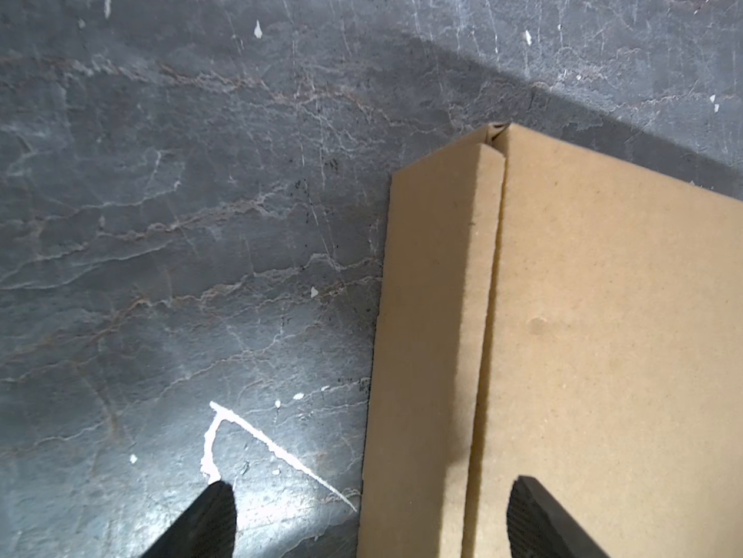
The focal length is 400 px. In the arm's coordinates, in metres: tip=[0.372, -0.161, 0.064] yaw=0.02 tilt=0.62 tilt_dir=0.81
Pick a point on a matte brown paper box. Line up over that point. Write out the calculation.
Matte brown paper box: pixel (607, 339)
Where the gripper would land: (302, 430)
Gap right in the image ≈ 0.087 m
Gap up in the image ≈ 0.030 m
Image right, in the arm's axes = (cos(yaw), sin(yaw)) = (cos(0.02), sin(0.02)) = (1.000, 0.020)
Image up, in the arm's axes = (-sin(yaw), cos(yaw)) = (-0.020, 1.000)
Move = gap right · image right + gap up · image up = 0.087 · (1.000, 0.020) + 0.030 · (-0.020, 1.000) = (0.086, 0.032) m
Target = tip + move = (0.372, -0.161) + (0.086, 0.032) = (0.458, -0.129) m
Distance to move = √(0.086² + 0.032²) = 0.092 m
Lined up to begin with (within 0.02 m)? 0.092 ≥ 0.02, so no
